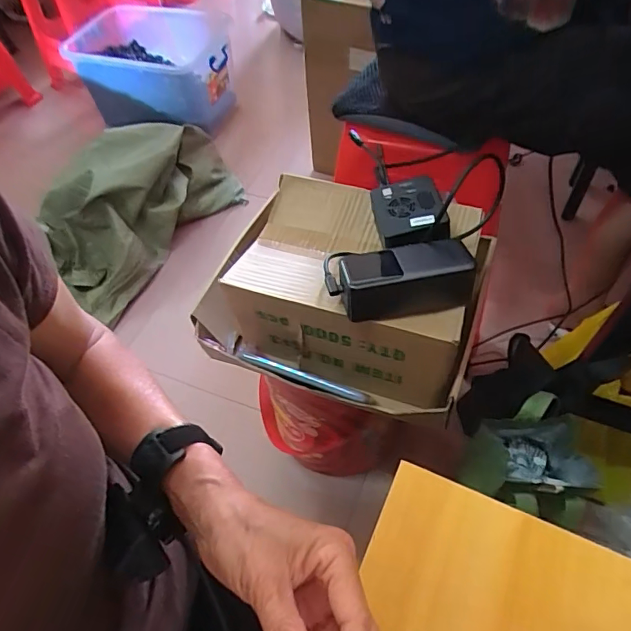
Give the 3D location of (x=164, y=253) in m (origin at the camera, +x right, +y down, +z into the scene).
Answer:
(-0.358, -0.147, 1.162)

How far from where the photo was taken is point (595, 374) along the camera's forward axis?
544 millimetres

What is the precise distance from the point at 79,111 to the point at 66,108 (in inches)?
1.92

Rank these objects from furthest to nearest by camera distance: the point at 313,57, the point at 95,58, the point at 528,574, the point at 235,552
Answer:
the point at 95,58
the point at 313,57
the point at 528,574
the point at 235,552

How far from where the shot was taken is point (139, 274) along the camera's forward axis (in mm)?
1125

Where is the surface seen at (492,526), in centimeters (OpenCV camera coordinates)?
(13.6, 16.1, 37.5)

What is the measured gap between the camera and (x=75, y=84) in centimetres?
155.6

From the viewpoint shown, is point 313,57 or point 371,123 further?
point 313,57

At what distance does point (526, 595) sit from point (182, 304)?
3.211ft

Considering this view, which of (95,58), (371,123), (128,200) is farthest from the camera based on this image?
(95,58)

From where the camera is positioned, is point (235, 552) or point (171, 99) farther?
point (171, 99)

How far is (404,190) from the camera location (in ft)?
1.764

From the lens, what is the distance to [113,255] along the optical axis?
44.08 inches

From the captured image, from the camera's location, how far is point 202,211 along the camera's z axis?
1235mm

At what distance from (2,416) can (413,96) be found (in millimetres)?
615

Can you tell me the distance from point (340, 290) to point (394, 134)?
1.104ft

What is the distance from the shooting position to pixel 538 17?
1.844 feet

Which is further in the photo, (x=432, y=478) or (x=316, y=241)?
(x=316, y=241)

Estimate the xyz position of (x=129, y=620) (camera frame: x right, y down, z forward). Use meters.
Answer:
(-0.128, 0.211, 0.341)

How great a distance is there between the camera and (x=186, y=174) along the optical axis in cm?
121.3

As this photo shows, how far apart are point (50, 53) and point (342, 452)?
155.5cm

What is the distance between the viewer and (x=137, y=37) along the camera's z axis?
4.765 ft

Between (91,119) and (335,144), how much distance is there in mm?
924
